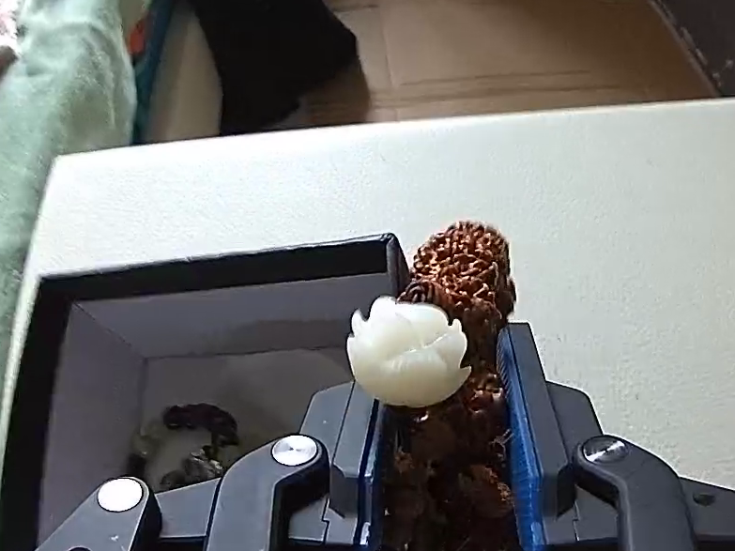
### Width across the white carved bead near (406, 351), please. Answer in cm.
I'd estimate 1.9 centimetres.

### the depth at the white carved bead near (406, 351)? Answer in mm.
About 87 millimetres from the camera.

